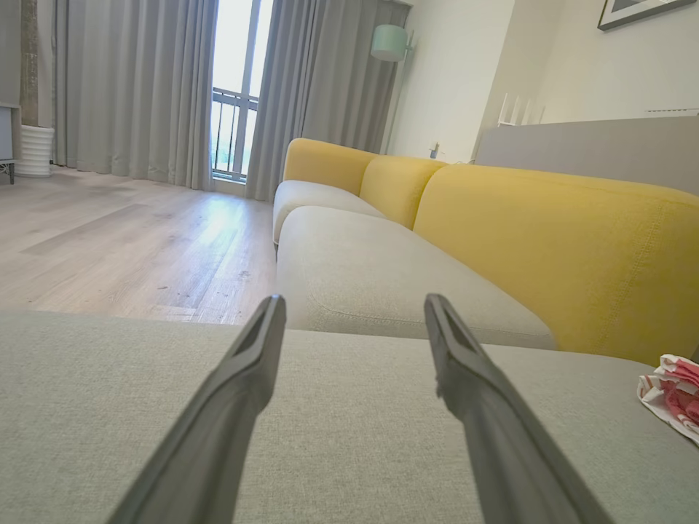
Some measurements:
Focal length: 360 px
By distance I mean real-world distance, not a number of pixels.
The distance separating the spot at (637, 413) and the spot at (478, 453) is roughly eighteen inches.
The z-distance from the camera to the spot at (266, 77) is one hundred thirty-two inches.
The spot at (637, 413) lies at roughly fifteen inches from the camera.
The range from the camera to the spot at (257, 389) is three inches.
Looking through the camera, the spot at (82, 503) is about seven inches away.
